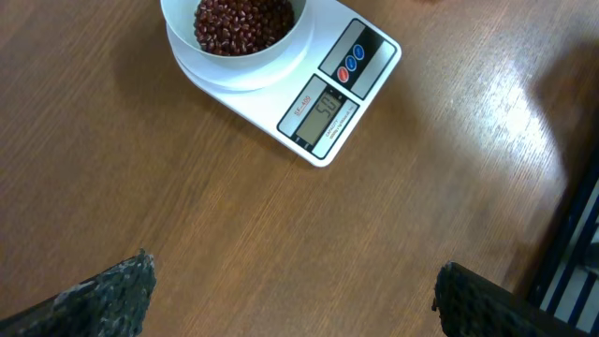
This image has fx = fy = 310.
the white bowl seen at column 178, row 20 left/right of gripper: left
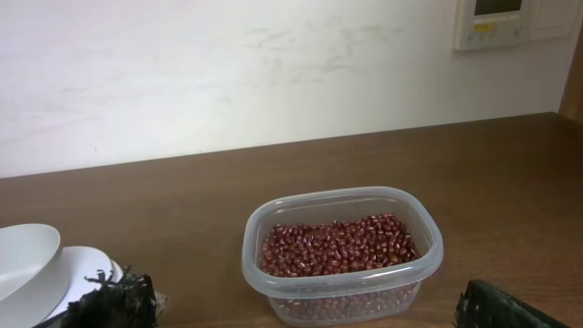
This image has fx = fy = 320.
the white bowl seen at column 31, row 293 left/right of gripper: left
